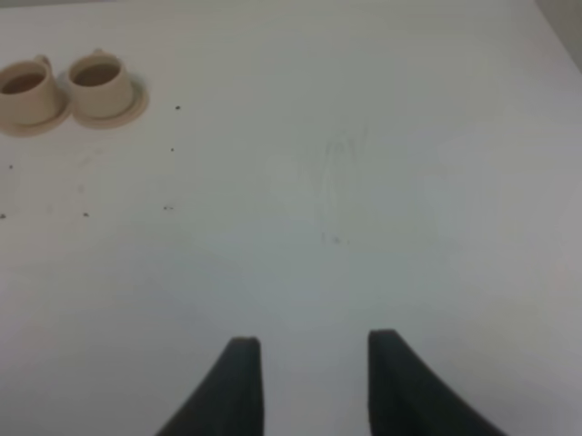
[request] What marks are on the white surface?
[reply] Small dark specks and faint scuffs
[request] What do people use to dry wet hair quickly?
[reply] A hair dryer
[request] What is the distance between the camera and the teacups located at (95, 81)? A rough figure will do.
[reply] 53 cm
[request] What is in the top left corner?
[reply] Two beige cups on saucers
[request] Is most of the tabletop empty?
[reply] Yes, most of the tabletop is empty.
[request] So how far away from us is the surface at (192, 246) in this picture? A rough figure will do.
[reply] 43 cm
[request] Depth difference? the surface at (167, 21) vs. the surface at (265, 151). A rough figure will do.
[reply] 15 cm
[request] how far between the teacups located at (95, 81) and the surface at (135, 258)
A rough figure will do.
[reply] 21 cm
